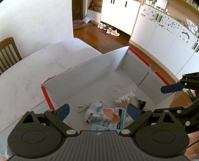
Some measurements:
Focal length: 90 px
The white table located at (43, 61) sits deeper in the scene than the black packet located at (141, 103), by 10.2 cm.
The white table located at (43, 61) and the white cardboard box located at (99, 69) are 26.4 cm apart.
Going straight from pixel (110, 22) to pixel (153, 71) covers 219.7 cm.
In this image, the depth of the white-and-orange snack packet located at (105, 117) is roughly 23.0 cm.
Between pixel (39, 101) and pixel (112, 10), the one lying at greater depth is pixel (112, 10).
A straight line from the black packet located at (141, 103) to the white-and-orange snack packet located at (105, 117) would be 11.7 cm long.
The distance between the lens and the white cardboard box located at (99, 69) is 27.3 cm.
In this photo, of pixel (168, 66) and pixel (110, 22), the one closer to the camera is pixel (168, 66).
